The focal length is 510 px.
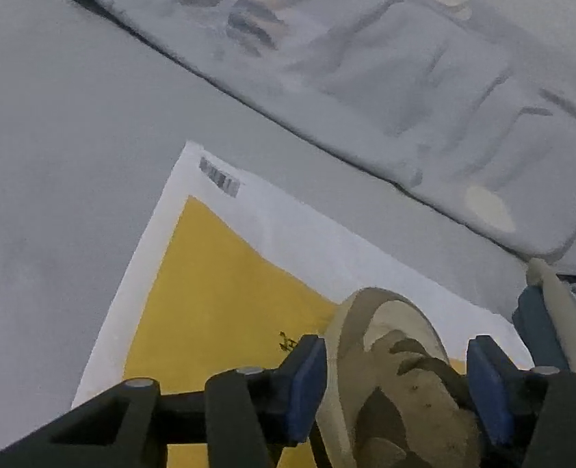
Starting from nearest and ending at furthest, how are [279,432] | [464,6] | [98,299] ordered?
[279,432] < [98,299] < [464,6]

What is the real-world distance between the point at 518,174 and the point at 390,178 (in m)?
0.328

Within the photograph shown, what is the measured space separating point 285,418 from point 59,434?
1.72 inches

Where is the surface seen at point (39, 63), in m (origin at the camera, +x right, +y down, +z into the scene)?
(-0.190, -0.121, 0.333)

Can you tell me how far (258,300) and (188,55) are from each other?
31.1cm

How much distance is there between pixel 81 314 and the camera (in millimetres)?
220

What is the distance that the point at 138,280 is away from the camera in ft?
0.762

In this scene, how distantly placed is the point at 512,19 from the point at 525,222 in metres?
0.751

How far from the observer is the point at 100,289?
23.7cm

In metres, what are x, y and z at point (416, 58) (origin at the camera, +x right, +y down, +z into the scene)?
(0.200, -0.285, 0.775)

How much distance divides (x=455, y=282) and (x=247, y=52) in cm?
37.3

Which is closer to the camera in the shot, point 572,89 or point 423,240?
point 423,240

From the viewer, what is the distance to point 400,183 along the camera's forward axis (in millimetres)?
625

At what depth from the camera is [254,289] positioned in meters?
0.294

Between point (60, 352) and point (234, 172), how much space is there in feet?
0.622

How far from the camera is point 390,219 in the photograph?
20.90 inches

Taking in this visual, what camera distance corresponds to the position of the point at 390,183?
618mm

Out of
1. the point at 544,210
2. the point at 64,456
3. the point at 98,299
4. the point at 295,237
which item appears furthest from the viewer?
the point at 544,210

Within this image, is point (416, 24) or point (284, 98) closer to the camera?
point (284, 98)

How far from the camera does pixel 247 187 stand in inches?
13.91

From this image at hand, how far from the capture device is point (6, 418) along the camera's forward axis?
0.532ft

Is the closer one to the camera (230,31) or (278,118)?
(278,118)

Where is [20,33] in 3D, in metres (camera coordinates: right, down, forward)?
(-0.219, -0.152, 0.343)
